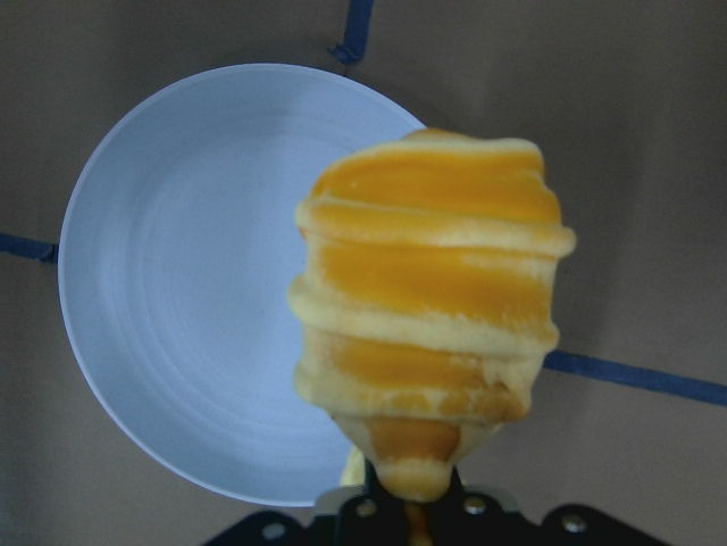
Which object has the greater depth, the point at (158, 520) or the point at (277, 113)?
The point at (158, 520).
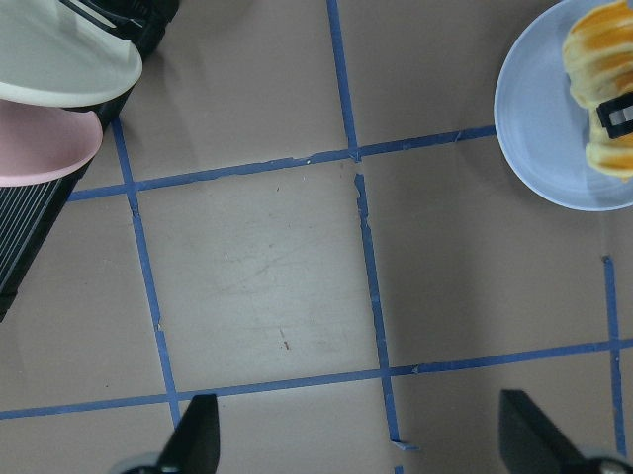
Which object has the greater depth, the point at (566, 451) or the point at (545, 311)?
The point at (545, 311).
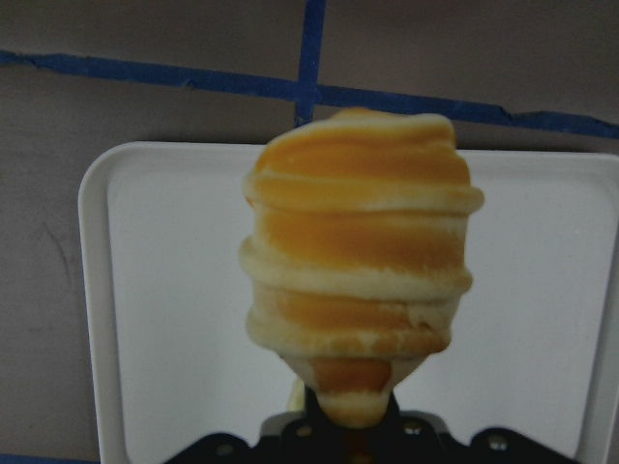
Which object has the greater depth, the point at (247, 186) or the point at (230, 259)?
The point at (230, 259).
